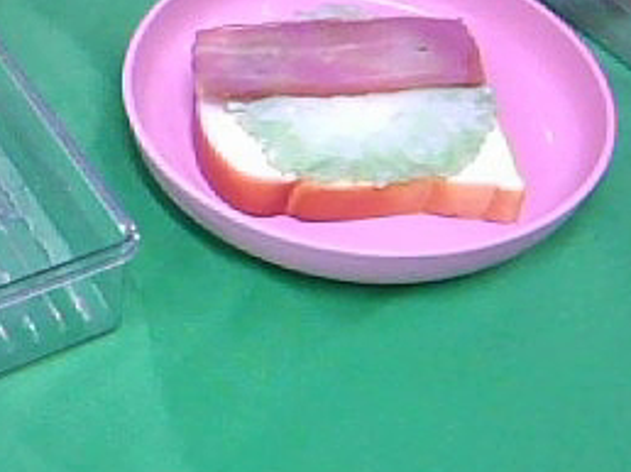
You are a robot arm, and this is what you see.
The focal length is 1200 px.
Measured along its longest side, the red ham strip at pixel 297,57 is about 0.127 metres.
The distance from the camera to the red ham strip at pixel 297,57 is 0.530 metres.
